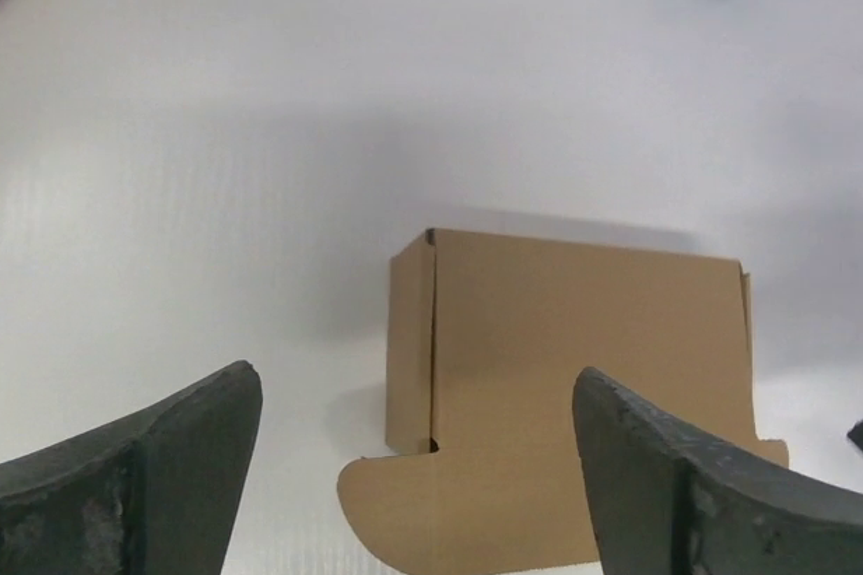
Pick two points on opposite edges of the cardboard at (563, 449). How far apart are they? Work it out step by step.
Real size ~ 13.9 cm
Endpoints: (552, 565), (585, 245)
Apparent size = sqrt((585 - 552)**2 + (565 - 245)**2) = 322 px
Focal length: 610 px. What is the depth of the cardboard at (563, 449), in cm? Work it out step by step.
Depth = focal length * real size / apparent size = 610 * 13.9 / 322 = 26.3 cm
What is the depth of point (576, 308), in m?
0.271
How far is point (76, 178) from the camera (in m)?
0.252
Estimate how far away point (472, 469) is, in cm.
24.2
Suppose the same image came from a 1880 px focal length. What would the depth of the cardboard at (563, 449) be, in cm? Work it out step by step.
Depth = focal length * real size / apparent size = 1880 * 13.9 / 322 = 81.2 cm
